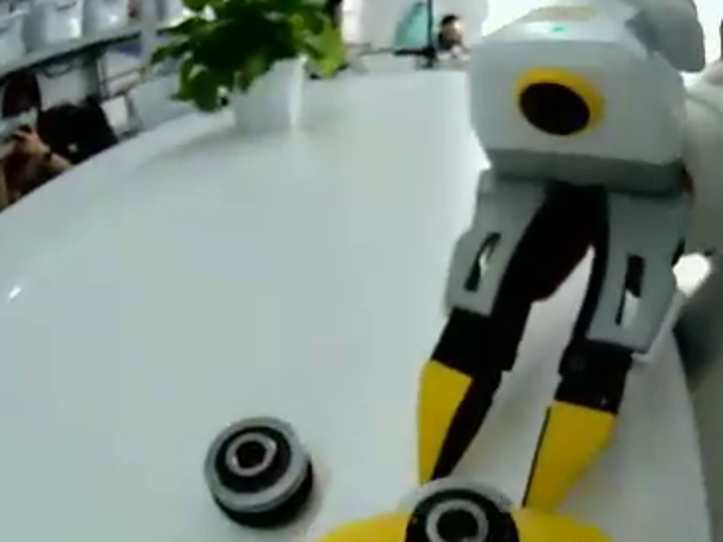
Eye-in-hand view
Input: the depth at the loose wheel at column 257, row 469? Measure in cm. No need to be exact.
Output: about 13 centimetres
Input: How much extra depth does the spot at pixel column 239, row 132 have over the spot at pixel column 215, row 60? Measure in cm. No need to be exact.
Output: about 14 centimetres
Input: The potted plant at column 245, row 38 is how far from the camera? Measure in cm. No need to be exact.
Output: about 62 centimetres
